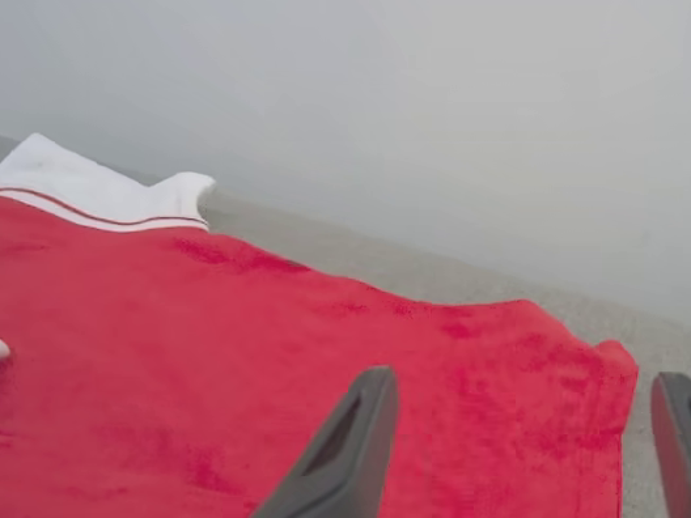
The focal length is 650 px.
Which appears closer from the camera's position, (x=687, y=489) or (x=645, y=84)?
(x=687, y=489)

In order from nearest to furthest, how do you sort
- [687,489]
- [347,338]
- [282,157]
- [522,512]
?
1. [687,489]
2. [522,512]
3. [347,338]
4. [282,157]

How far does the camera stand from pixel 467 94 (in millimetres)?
582

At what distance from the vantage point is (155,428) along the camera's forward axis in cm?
29.5

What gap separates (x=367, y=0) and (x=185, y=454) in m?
0.437

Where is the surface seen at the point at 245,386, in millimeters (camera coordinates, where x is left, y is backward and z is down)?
(44, -314, 59)

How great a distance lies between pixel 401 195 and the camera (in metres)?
0.668

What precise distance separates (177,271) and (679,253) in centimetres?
43.9

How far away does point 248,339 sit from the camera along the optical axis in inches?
13.57

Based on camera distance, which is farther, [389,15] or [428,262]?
[389,15]

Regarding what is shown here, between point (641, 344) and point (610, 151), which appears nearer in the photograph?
point (641, 344)

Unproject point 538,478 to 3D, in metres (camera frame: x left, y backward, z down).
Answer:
(-0.079, -0.256, 0.092)

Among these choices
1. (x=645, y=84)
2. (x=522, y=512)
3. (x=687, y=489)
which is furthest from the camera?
(x=645, y=84)

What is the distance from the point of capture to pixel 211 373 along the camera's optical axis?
0.324 metres

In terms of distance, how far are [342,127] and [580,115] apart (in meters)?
0.235

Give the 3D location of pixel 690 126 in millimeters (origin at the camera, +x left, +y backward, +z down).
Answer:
(-291, -504, -116)

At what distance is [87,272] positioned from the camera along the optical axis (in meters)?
0.398

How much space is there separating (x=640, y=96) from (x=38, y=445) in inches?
18.89

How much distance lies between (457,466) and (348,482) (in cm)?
19.5

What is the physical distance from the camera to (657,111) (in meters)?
0.510

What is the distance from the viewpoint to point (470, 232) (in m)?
0.654

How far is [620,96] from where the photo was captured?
0.519 m

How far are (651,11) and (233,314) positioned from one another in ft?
1.287
